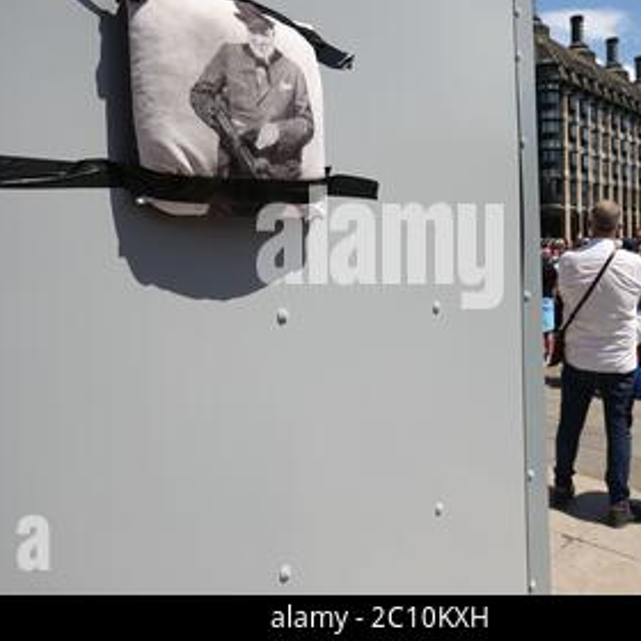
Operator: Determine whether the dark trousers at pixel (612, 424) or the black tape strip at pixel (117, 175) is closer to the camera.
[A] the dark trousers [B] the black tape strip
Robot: [B]
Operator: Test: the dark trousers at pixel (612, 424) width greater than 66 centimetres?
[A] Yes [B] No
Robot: [B]
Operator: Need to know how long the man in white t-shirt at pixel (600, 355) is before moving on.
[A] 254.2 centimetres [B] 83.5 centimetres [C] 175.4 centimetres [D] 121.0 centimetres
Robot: [C]
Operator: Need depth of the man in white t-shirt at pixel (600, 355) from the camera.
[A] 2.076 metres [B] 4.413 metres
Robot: [B]
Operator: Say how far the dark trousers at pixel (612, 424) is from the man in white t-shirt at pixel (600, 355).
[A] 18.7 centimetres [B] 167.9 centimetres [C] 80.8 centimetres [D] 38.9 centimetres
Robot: [D]
